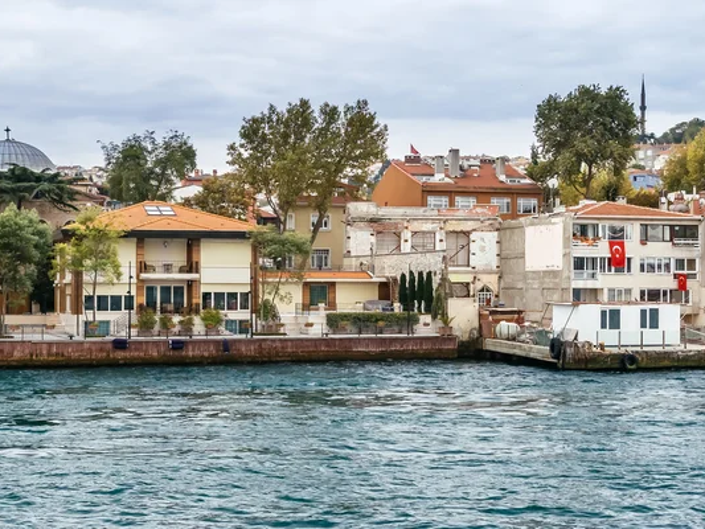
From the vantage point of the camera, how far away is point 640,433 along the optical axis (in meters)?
38.6

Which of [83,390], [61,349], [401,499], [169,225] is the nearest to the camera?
[401,499]

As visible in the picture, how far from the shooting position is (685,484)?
3099 centimetres

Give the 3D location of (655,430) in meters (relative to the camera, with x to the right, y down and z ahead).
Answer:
(9.83, 5.39, 39.17)

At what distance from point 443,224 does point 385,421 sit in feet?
128

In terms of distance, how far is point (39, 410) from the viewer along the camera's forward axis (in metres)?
42.9

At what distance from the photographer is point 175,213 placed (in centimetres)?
7174

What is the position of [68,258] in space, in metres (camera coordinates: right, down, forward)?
(-15.41, -0.32, 65.58)

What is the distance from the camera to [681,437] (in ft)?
124

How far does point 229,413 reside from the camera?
42.5 m

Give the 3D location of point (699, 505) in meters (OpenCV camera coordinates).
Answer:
(8.27, 5.76, 28.79)

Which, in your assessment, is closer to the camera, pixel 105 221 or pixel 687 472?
pixel 687 472

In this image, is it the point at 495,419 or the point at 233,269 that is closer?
the point at 495,419

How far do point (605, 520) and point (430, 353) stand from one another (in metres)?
35.8

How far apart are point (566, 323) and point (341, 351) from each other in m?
11.4

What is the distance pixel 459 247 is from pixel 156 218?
20.7 m

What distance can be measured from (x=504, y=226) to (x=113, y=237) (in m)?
26.6

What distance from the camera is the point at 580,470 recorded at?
32814 millimetres

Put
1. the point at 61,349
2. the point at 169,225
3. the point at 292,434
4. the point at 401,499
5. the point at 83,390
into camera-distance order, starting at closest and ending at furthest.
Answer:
1. the point at 401,499
2. the point at 292,434
3. the point at 83,390
4. the point at 61,349
5. the point at 169,225

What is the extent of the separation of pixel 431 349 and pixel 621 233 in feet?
52.3

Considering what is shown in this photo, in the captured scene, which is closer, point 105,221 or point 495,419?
point 495,419

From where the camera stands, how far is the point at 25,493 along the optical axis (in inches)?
1170

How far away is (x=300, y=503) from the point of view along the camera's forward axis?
28944 mm
